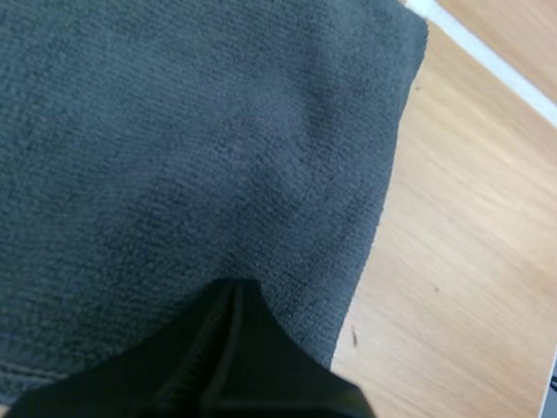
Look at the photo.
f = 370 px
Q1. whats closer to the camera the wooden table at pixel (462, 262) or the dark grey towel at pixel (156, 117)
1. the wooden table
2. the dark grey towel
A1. 2

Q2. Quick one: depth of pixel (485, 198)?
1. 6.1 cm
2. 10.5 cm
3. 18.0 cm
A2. 3

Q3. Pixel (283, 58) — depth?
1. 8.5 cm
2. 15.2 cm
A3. 2

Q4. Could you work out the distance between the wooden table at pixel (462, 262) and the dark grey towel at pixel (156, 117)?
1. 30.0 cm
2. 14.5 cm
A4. 2

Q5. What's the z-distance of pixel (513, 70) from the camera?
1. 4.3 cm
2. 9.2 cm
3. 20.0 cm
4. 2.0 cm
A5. 3

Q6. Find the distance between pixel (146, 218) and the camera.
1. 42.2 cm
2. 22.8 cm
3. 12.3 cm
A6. 3

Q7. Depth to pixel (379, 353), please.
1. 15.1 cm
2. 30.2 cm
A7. 1

